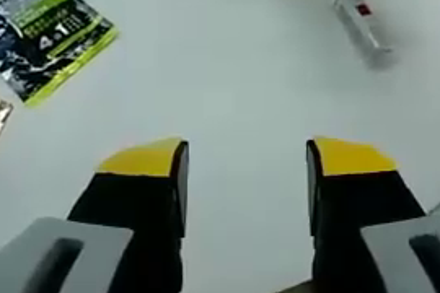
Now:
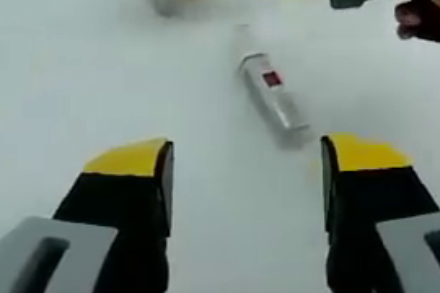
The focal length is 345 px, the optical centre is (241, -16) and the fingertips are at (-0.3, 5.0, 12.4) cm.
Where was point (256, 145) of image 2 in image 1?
[349, 67]
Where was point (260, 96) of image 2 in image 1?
[354, 24]
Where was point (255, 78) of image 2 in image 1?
[349, 10]
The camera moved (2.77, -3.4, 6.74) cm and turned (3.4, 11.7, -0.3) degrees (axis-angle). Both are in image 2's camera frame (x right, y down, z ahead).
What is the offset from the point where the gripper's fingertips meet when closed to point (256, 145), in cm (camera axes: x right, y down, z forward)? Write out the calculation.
In image 1: (349, 67)
Lens distortion: too large to triangulate
Estimated depth: about 27.1 cm
Right of the camera: about 1.2 cm
Down from the camera: about 13.8 cm
From the fingertips = (right, down, depth) - fingertips = (1.2, 13.8, 27.1) - (-0.3, 5.0, 12.4) = (1.5, 8.8, 14.7) cm
Between the fingers? no
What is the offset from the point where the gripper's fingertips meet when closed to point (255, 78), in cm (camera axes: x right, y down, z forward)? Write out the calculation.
In image 1: (349, 10)
Lens distortion: small
Without the rotation = (349, 10) rotated by (-3.4, -11.7, 0.3) degrees = (276, 30)
Shift in y = 30 - 78 = -48 px
Pixels from centre = 30 - (-16) = 46 px
Depth = (focal length * move down - pixels from centre * move ahead) / shift = (345 * (-3.4) - 46 * 6.74) / (-48) = (-1173 - 310.04) / (-48) = -1483.04 / (-48) = 30.9 cm
Right of the camera: about 1.2 cm
Down from the camera: about 8.7 cm
From the fingertips = (right, down, depth) - fingertips = (1.2, 8.7, 30.9) - (-0.3, 5.0, 12.4) = (1.5, 3.7, 18.5) cm
Between the fingers? no
